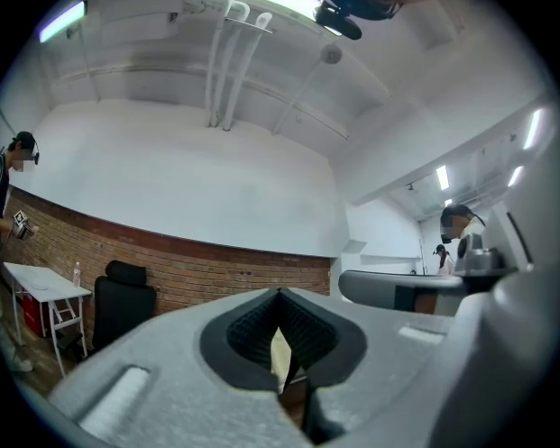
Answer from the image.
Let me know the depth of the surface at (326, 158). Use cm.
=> 216.6
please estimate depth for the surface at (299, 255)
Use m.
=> 1.502
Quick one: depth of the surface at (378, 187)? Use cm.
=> 138.0
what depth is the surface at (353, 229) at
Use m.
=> 1.587
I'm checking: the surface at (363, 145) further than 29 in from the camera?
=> Yes.
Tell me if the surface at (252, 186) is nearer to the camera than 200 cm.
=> Yes.
